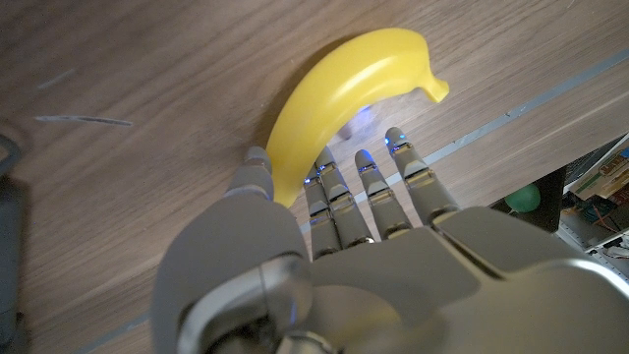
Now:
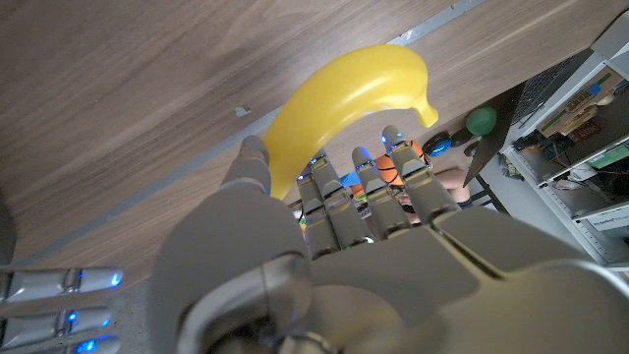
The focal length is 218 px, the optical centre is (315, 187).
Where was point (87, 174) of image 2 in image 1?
[119, 291]
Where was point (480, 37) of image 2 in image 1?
[530, 134]
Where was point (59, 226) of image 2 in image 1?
[76, 341]
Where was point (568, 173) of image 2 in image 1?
[620, 240]
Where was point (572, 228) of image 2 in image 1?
out of view
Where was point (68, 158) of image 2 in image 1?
[103, 280]
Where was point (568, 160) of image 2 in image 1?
[614, 224]
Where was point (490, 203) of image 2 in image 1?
hidden
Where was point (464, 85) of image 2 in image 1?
[511, 172]
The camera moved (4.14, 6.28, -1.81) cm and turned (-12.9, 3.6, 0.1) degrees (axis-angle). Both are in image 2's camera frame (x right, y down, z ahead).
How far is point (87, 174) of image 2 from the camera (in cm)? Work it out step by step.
In image 1: (119, 291)
Lens distortion: small, but non-square pixels can throw off triangulation
Estimated depth ≈ 25.0 cm
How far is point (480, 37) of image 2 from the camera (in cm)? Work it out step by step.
In image 1: (530, 134)
Lens distortion: small, but non-square pixels can throw off triangulation
Estimated depth ≈ 31.6 cm
